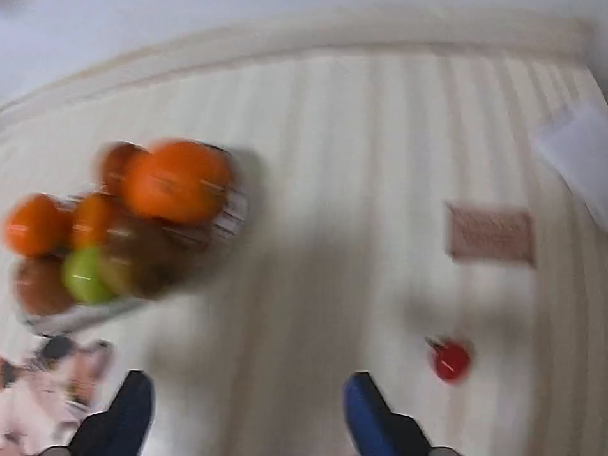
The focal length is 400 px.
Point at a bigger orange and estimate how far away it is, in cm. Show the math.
Location: (177, 182)
Endpoints: (169, 221), (185, 140)
Apparent size = √((185 − 169)² + (221 − 140)²) = 83 px
Actual size ≈ 6.7 cm
Distance = focal length × actual size / apparent size = 400 × 6.7 / 83 = 32.3 cm
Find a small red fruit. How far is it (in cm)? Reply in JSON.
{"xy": [450, 361], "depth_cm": 23.7}
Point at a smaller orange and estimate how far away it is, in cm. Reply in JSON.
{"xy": [96, 211], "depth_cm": 35.0}
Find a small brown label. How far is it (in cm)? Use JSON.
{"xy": [500, 234], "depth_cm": 26.5}
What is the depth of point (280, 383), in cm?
28.8
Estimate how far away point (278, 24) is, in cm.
38.2
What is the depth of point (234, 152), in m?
0.387
